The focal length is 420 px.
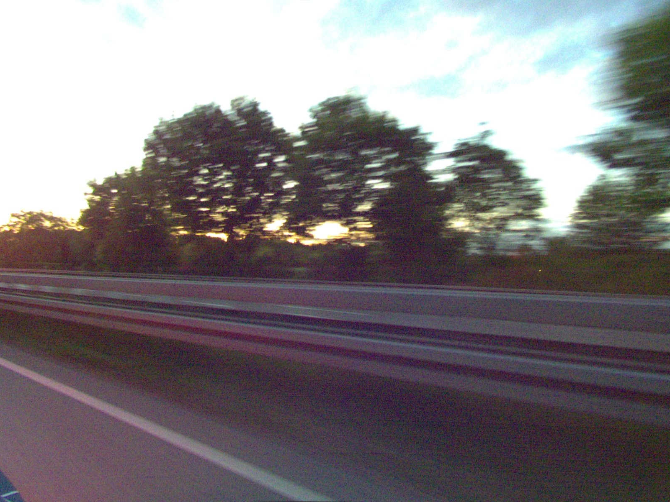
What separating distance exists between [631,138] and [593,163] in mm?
2080

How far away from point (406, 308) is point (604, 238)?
19.9 meters

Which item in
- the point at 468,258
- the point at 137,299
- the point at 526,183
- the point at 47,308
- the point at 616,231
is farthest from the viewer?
the point at 616,231

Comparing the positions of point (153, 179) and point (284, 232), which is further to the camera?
point (153, 179)

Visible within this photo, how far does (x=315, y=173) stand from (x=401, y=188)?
4.40 metres

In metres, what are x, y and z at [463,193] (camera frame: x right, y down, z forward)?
(5.79, -2.56, 19.43)

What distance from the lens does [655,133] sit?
1477 cm

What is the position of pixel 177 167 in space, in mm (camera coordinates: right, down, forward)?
(-10088, -5181, 26089)

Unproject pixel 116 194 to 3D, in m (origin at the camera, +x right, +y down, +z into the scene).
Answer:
(-24.26, -6.06, 44.78)

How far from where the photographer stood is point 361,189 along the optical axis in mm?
20436

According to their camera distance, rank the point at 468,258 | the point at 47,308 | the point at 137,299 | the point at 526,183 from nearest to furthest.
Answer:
the point at 137,299 → the point at 47,308 → the point at 526,183 → the point at 468,258

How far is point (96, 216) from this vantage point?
4232 cm

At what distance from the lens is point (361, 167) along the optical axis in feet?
66.9

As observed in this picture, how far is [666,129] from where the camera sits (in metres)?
14.2

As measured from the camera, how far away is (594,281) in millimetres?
16049

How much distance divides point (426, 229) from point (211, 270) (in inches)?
711

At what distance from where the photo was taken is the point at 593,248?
3257 cm

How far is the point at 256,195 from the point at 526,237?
644 inches

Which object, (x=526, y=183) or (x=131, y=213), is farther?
(x=131, y=213)

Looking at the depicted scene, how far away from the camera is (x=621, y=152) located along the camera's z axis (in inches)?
576

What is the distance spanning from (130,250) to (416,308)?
113 feet

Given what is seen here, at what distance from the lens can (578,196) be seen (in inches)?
1202

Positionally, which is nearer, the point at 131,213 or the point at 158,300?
the point at 158,300
